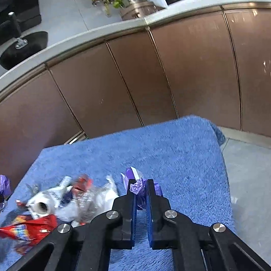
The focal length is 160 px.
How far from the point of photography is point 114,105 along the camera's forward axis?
28.52 inches

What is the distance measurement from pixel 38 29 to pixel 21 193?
44.33 inches

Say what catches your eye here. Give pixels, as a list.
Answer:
- purple scrap [139,187]

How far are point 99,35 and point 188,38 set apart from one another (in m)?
0.426

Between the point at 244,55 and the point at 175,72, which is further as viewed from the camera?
the point at 175,72

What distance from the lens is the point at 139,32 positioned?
0.724 metres

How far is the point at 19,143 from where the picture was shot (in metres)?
0.473

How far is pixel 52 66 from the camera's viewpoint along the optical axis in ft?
1.655

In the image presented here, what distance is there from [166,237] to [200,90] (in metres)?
0.861

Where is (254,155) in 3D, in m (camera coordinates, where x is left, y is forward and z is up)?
(-0.644, 0.665, -0.099)

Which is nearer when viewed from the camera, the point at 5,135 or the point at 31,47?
the point at 5,135

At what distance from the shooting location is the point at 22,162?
1.596 feet

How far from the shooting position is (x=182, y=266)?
0.041m

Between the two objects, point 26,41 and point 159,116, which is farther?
point 159,116

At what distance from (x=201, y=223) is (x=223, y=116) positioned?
78.9 cm

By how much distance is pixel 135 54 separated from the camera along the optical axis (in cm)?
74.2

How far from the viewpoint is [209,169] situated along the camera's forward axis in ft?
0.675

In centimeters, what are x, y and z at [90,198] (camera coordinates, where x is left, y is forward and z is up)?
(6.0, 18.8, -8.2)
